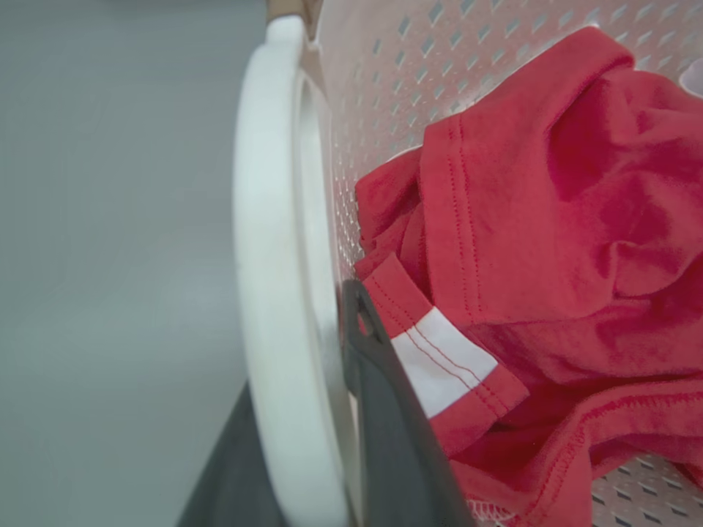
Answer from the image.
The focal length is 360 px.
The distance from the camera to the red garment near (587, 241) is 140 mm.
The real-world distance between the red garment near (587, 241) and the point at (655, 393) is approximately 62 mm.
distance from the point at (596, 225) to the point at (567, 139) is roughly 35 mm
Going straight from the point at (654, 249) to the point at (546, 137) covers 57 mm.
